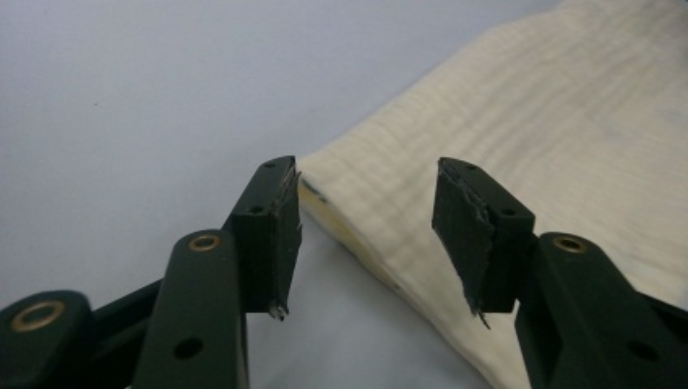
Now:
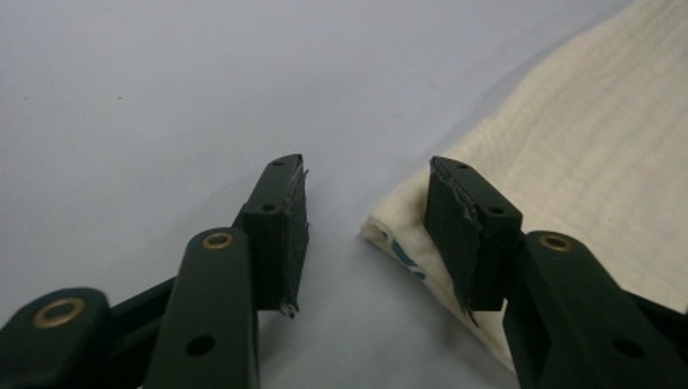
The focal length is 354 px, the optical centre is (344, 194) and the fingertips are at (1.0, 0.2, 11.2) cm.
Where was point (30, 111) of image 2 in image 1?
[29, 116]
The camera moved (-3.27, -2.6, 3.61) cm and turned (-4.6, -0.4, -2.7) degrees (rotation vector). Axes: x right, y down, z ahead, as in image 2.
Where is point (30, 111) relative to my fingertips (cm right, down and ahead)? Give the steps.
Match in image 1: (29, 116)
Lens distortion: small
Corrected for the turn = (29, 116) rotated by (4.6, 0.4, 2.7) degrees = (31, 71)
Disparity in y = 71 − 111 = -40 px
Pixels from centre = 71 − 194 = -123 px
Depth = (focal length × move down − pixels from centre × move ahead) / disparity = (354 × (-2.6) − (-123) × 3.61) / (-40) = (-920.4 − (-444.03)) / (-40) = -476.37 / (-40) = 11.9 cm
Right of the camera ≈ -10.7 cm
Down from the camera ≈ -2.9 cm
From the fingertips = (right, down, depth) − fingertips = (-10.7, -2.9, 11.9) − (1.0, 0.2, 11.2) = (-11.7, -3.1, 0.7) cm
Between the fingers? no
